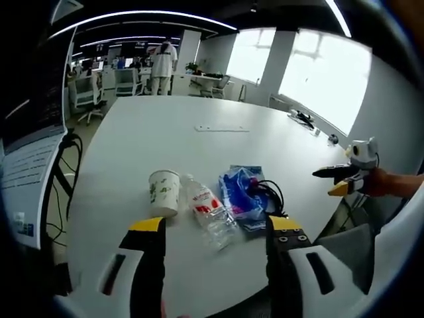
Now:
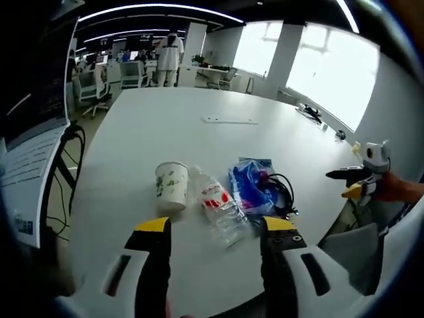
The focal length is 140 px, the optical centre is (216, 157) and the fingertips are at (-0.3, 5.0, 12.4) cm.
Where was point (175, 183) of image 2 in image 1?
[167, 190]
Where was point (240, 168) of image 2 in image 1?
[231, 175]
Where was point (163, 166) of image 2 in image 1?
[156, 174]
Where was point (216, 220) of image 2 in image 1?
[207, 225]
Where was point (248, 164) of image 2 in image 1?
[238, 171]
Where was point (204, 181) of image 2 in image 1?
[195, 187]
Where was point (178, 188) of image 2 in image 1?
[170, 194]
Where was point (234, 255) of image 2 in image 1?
[226, 258]
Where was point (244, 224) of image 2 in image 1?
[233, 228]
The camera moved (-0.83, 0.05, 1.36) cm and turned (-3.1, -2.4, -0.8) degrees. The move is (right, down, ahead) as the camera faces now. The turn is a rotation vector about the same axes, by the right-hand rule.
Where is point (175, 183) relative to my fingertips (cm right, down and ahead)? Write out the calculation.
In image 1: (167, 190)
Lens distortion: small
Without the rotation = (167, 190) rotated by (3.1, 2.4, 0.8) degrees = (174, 181)
Shift in y = 181 - 183 = -2 px, too small to triangulate
Estimated depth: about 23.6 cm
Right of the camera: about -7.2 cm
Down from the camera: about 4.5 cm
Offset = (right, down, depth) - fingertips = (-7.2, 4.5, 23.6) - (-0.3, 5.0, 12.4) = (-6.9, -0.5, 11.2) cm
Would the fingertips close on that exact spot? no
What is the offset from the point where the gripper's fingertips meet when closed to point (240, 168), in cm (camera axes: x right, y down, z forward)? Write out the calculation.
In image 1: (231, 175)
Lens distortion: small
Without the rotation = (231, 175) rotated by (3.1, 2.4, 0.8) degrees = (237, 168)
Shift in x = 237 - 240 = -3 px, too small to triangulate
Estimated depth: about 34.7 cm
Right of the camera: about 6.2 cm
Down from the camera: about 2.7 cm
Offset = (right, down, depth) - fingertips = (6.2, 2.7, 34.7) - (-0.3, 5.0, 12.4) = (6.5, -2.3, 22.3) cm
Would the fingertips close on that exact spot? no
